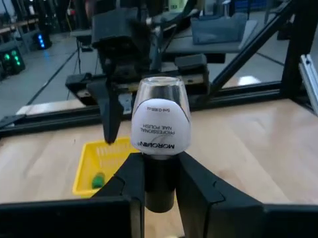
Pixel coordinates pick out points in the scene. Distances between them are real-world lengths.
Please estimate how far point (37,194) lies from point (156,203).

321 millimeters

Please estimate how far point (311,39) lies from point (229,195).

560 millimeters

Please estimate how far point (6,38) lies from point (106,73).

5448 millimeters

